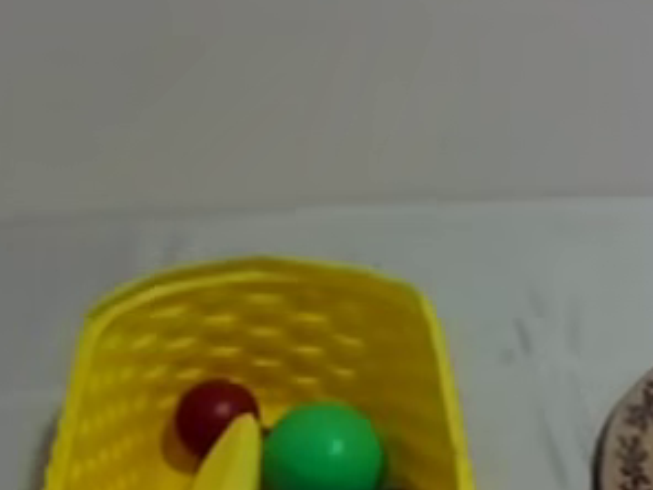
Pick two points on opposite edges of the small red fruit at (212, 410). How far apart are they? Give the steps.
True size ≈ 4.8 cm
Opposite edges: (177, 437), (244, 387)
Size in pixels = √((244 − 177)² + (437 − 387)²) = 84 px
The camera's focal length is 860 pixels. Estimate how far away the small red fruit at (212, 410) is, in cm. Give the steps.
Distance from the camera = focal length × true size / size in pixels = 860 × 4.8 / 84 = 49.1 cm
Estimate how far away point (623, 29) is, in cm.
64.7
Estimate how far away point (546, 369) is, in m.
0.57
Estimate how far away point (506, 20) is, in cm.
64.2
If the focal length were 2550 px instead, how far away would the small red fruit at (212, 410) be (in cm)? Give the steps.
Distance from the camera = focal length × true size / size in pixels = 2550 × 4.8 / 84 = 145.7 cm
